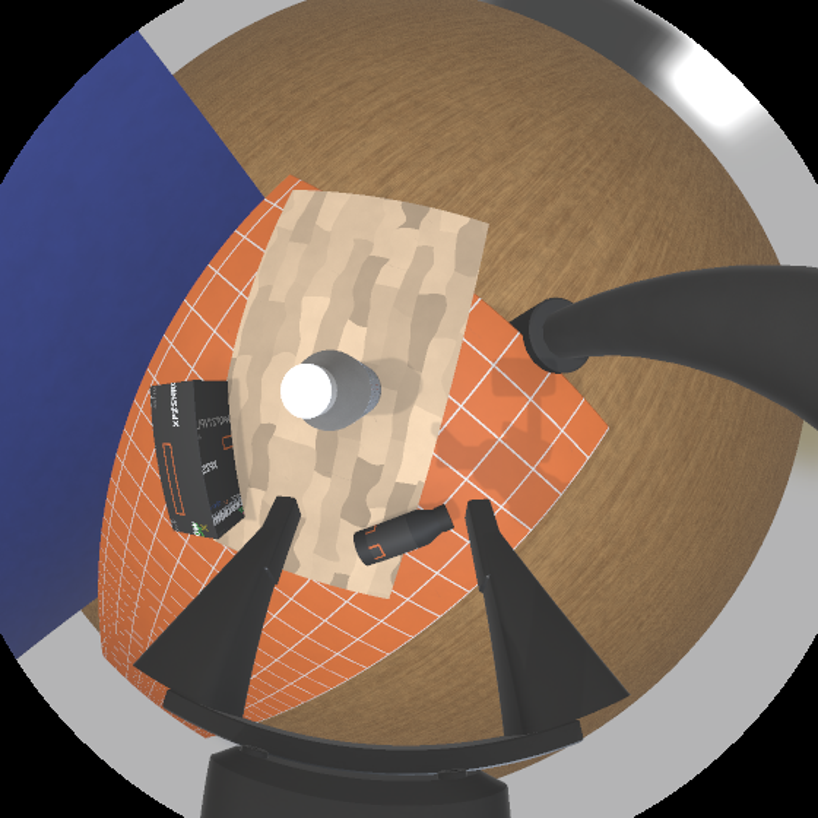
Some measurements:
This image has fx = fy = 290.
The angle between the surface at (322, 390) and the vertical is 89°.
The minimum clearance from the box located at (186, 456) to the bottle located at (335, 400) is 13.5 cm.
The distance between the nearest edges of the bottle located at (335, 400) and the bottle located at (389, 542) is 11.7 cm.
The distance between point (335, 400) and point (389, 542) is 18.6 cm.
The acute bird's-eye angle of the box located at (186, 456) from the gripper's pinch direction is 87°.
